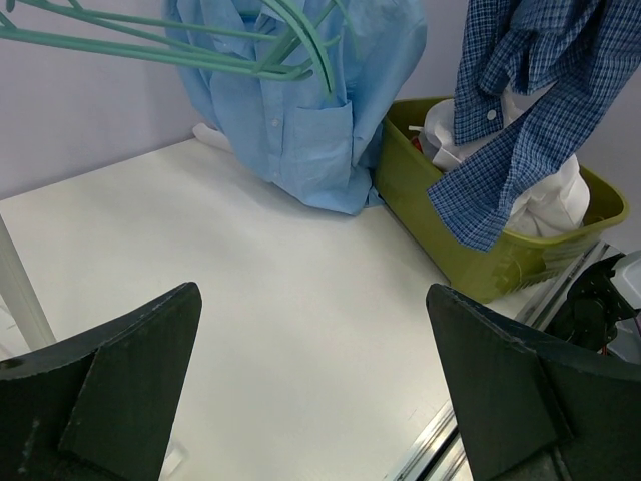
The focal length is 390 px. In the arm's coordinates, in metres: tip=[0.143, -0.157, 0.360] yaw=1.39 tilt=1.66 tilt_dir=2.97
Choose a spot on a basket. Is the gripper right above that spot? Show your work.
Basket: pixel (501, 265)
Going straight down, the gripper lands: below the image
Offset right in the image ≈ 0.277 m
Offset up in the image ≈ 0.259 m
Image right, in the arm's axes = (cos(yaw), sin(yaw)) = (cos(1.39), sin(1.39)) = (0.180, 0.984)
Image up, in the arm's axes = (-sin(yaw), cos(yaw)) = (-0.984, 0.180)
Move = offset right * image right + offset up * image up = 0.277 * (0.180, 0.984) + 0.259 * (-0.984, 0.180) = (-0.205, 0.319) m
Target = tip + move = (0.143, -0.157) + (-0.205, 0.319) = (-0.062, 0.162) m
Distance to move = sqrt((-0.205)^2 + 0.319^2) = 0.379 m
Lined up (within 0.02 m)? 0.379 >= 0.02, so no
